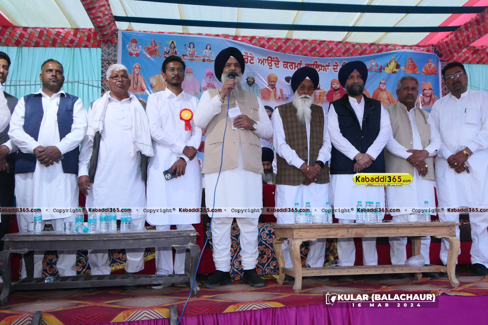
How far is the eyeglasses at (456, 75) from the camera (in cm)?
401.1
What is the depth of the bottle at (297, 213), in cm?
353.0
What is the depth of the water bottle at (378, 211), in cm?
357.9
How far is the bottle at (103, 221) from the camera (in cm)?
305.0
